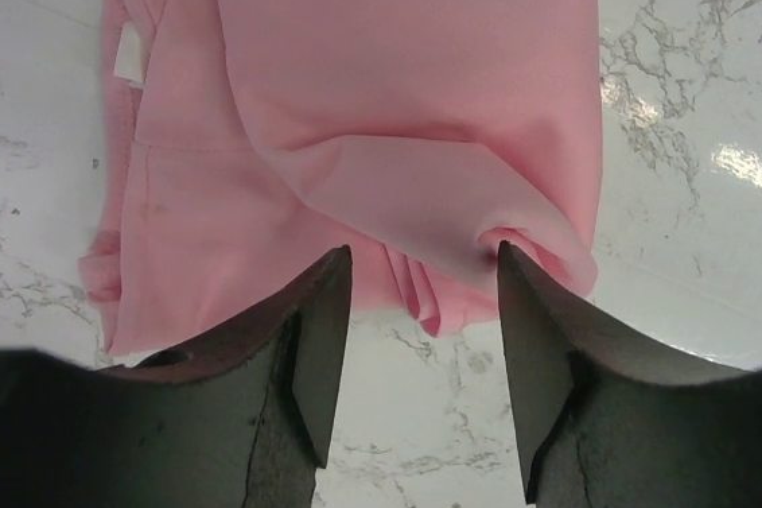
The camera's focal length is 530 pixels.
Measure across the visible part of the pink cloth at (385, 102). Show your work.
Real span: about 19.5 cm
Endpoints: (106, 108), (598, 98)
Span in the image = sqrt((598 - 106)^2 + (108 - 98)^2) = 492 px
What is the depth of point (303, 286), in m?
0.111
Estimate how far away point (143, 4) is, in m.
0.198
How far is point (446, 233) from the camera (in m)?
0.162
